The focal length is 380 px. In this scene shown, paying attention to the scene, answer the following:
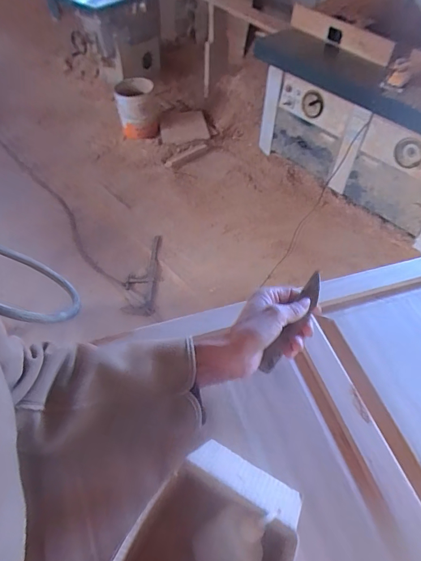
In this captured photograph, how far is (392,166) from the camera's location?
2032 millimetres

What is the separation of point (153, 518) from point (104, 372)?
0.466 feet

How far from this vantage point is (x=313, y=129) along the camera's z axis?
7.373ft

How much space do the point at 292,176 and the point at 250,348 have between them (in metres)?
2.345

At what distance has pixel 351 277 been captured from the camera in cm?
57.5

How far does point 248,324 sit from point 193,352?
0.065m

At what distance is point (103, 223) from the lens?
2.414 m

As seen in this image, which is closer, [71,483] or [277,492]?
[277,492]

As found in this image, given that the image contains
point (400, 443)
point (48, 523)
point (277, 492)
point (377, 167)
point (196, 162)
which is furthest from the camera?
point (196, 162)

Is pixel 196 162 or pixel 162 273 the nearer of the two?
pixel 162 273

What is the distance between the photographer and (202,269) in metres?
2.172

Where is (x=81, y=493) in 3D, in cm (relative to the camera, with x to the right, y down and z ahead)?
(-12.8, 21.0, 37.6)

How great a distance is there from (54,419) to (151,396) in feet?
0.313

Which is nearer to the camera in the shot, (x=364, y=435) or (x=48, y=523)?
(x=48, y=523)

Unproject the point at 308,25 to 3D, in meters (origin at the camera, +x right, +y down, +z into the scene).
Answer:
(0.594, -1.546, 2.302)

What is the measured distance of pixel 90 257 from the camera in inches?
87.09

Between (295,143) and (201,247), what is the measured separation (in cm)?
92.9

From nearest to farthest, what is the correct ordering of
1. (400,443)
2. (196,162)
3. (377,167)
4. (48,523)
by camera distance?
(48,523), (400,443), (377,167), (196,162)

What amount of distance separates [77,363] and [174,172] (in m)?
2.422

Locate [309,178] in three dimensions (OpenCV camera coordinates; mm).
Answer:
(644, -663, 2468)

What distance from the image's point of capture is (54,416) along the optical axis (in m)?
0.369

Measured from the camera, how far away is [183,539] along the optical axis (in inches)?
13.36

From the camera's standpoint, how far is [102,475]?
15.09 inches
